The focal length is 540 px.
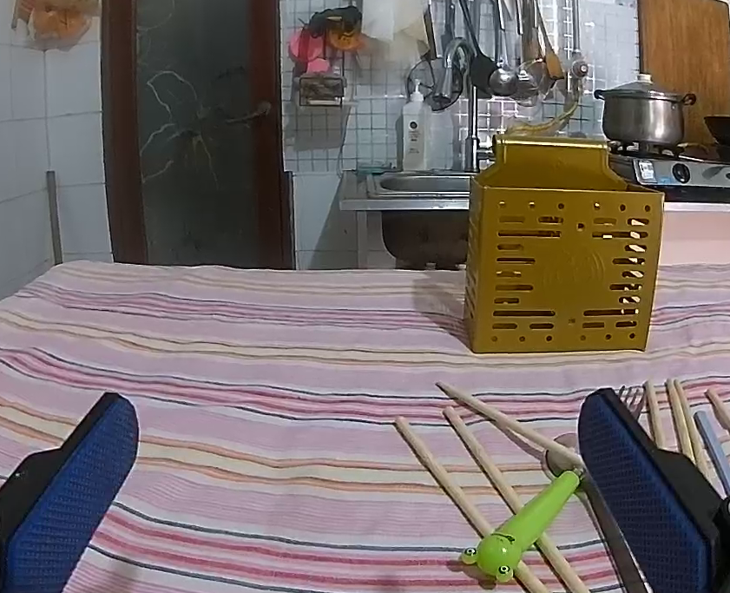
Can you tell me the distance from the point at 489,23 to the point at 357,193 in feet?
2.47

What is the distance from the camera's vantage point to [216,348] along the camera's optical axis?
1.331 ft

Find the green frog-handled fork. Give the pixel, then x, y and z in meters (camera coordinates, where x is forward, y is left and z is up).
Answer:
(521, 533), at (0.201, -0.064, -0.099)

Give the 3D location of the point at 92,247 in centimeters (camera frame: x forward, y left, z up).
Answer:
(173.0, 96.8, 16.0)

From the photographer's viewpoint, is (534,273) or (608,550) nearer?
(608,550)

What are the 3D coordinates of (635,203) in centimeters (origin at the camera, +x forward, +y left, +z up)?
(36.7, -20.6, 6.7)

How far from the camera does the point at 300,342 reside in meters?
0.42

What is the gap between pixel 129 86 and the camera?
156.2 cm

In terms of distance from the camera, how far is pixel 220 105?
5.242 ft

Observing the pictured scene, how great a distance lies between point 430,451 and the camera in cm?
28.9

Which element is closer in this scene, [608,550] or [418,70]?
[608,550]

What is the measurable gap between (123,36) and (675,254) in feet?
5.91

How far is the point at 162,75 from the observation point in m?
1.56

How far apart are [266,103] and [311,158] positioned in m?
0.23

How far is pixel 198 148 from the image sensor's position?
1647 millimetres

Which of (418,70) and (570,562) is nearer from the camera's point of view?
(570,562)

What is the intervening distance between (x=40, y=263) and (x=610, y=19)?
211.4cm

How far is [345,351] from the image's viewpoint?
1.340 ft
